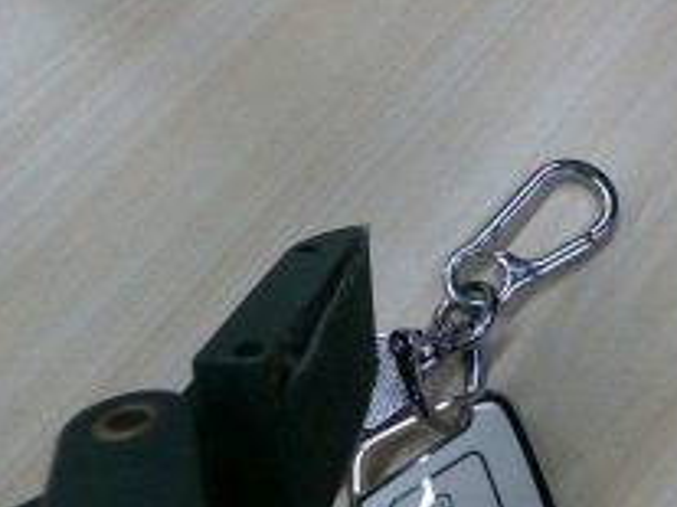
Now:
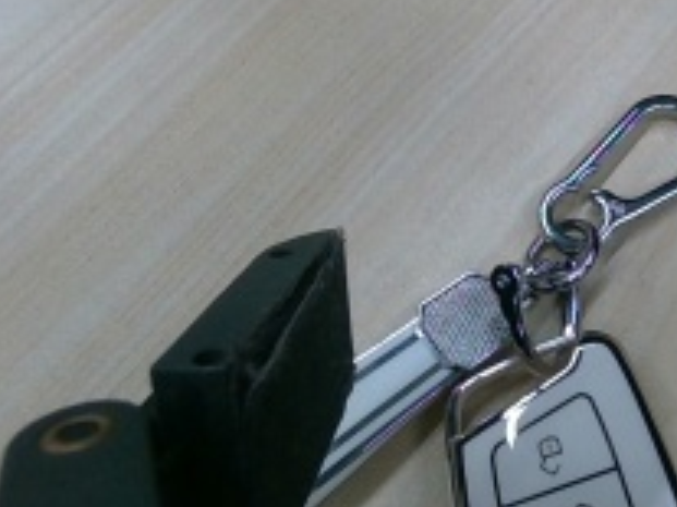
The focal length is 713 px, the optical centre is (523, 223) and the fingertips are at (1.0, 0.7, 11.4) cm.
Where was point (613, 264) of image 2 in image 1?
[515, 323]
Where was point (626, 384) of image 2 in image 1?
[517, 442]
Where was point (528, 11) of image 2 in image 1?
[442, 80]
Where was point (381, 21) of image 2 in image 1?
[304, 92]
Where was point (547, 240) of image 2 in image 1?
[452, 302]
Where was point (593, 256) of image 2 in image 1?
[491, 317]
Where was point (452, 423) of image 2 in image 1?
[355, 481]
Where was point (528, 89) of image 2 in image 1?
[440, 156]
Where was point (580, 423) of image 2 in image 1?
[471, 480]
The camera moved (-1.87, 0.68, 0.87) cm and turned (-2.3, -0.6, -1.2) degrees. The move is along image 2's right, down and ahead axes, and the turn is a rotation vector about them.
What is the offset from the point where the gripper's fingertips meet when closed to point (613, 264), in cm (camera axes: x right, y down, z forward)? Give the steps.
In image 1: (515, 323)
Lens distortion: small
With the camera's turn undone = (515, 323) rotated by (2.3, 0.6, 1.2) degrees = (521, 294)
Disparity in x = 521 − 613 = -92 px
Pixels from centre = 521 − 523 = -2 px
Depth = (focal length × move right − pixels from centre × move ahead) / disparity = (713 × (-1.87) − (-2) × 0.87) / (-92) = (-1333.31 − (-1.74)) / (-92) = -1331.57 / (-92) = 14.5 cm
Right of the camera = (x − centre x) × depth / focal length = (613 − 523) × 14.5 / 713 = 1.8 cm
Down from the camera = (y − centre y) × depth / focal length = (264 − 223) × 14.5 / 713 = 0.8 cm
From the fingertips = (right, down, depth) − fingertips = (1.8, 0.8, 14.5) − (1.0, 0.7, 11.4) = (0.8, 0.1, 3.1) cm
If I closed now, would that point be between the fingertips? no
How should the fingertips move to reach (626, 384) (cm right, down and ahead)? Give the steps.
In image 1: (517, 442)
Lens distortion: small
With the camera's turn undone = (517, 442) rotated by (2.3, 0.6, 1.2) degrees = (520, 411)
Disparity in x = 520 − 626 = -106 px
Pixels from centre = 520 − 523 = -3 px
Depth = (focal length × move right − pixels from centre × move ahead) / disparity = (713 × (-1.87) − (-3) × 0.87) / (-106) = (-1333.31 − (-2.61)) / (-106) = -1330.7 / (-106) = 12.6 cm
Right of the camera = (x − centre x) × depth / focal length = (626 − 523) × 12.6 / 713 = 1.8 cm
Down from the camera = (y − centre y) × depth / focal length = (384 − 223) × 12.6 / 713 = 2.8 cm
From the fingertips = (right, down, depth) − fingertips = (1.8, 2.8, 12.6) − (1.0, 0.7, 11.4) = (0.8, 2.1, 1.2) cm
If I closed now, would that point be between the fingertips? no
